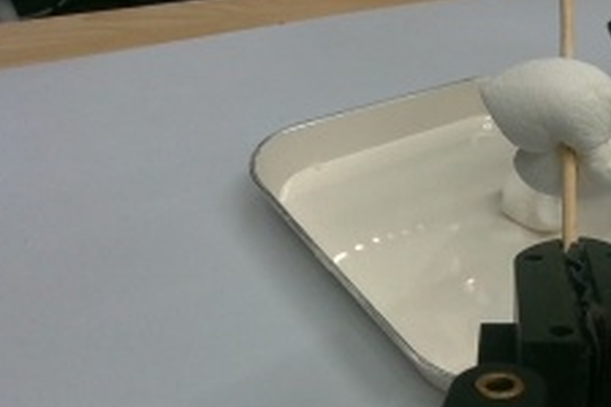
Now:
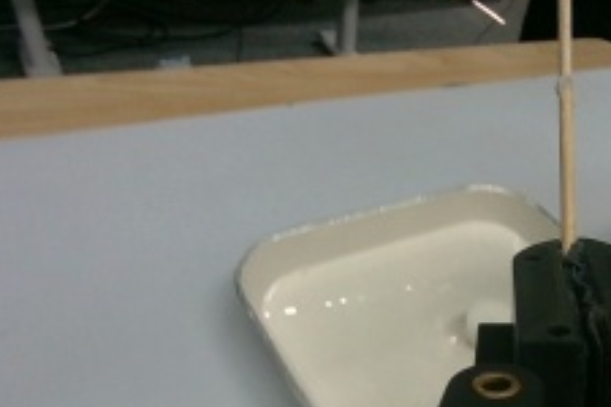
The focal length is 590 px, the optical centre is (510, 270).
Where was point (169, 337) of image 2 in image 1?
[194, 230]
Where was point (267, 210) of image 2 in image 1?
[274, 115]
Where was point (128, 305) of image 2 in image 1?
[149, 205]
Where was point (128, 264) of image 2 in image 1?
[144, 170]
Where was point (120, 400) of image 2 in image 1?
[155, 286]
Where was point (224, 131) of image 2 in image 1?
[220, 49]
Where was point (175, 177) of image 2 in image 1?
[177, 92]
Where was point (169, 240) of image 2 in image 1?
[181, 146]
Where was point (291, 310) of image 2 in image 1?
[312, 199]
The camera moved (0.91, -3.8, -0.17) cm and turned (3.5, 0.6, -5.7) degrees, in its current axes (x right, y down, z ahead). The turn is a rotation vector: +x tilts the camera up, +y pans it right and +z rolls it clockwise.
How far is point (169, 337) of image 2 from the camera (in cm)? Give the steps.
Same point in image 1: (194, 230)
Lens distortion: small
Corrected for the turn = (194, 230) rotated by (-3.5, -0.6, 5.7) degrees = (191, 234)
Disparity in y = 234 − 337 = -103 px
Pixels from centre = 234 − 270 = -36 px
Depth = (focal length × move down − pixels from centre × move ahead) / disparity = (590 × (-3.8) − (-36) × (-0.17)) / (-103) = (-2242 − 6.12) / (-103) = -2248.12 / (-103) = 21.8 cm
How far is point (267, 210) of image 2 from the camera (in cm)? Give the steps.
Same point in image 1: (274, 115)
Lens distortion: small
Corrected for the turn = (274, 115) rotated by (-3.5, -0.6, 5.7) degrees = (285, 130)
Disparity in y = 130 − 210 = -80 px
Pixels from centre = 130 − 270 = -140 px
Depth = (focal length × move down − pixels from centre × move ahead) / disparity = (590 × (-3.8) − (-140) × (-0.17)) / (-80) = (-2242 − 23.8) / (-80) = -2265.8 / (-80) = 28.3 cm
